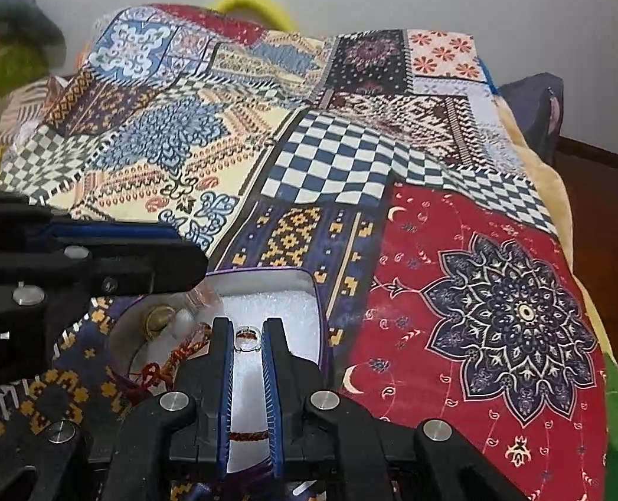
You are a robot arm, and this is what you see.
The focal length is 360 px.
Which has the larger distance to the camera, the spot at pixel (7, 187) or the white-lined jewelry box at (314, 316)? Reply in plain English.
Answer: Of the spot at pixel (7, 187) and the white-lined jewelry box at (314, 316), the camera is farther from the spot at pixel (7, 187).
Q: distance between the spot at pixel (311, 82) and the spot at pixel (13, 134)? Reply in plain English.
Answer: Measured point to point, the spot at pixel (311, 82) and the spot at pixel (13, 134) are 810 millimeters apart.
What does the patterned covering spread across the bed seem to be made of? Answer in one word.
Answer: Fabric
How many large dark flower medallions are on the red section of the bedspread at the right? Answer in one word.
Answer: One
How far from the white-lined jewelry box at (314, 316) is the spot at pixel (85, 377)? Reply in plain English.
Answer: The straight-line distance between the spot at pixel (85, 377) and the white-lined jewelry box at (314, 316) is 125 millimeters.
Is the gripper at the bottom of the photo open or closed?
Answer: The gripper is slightly open, with a narrow gap between its fingers.
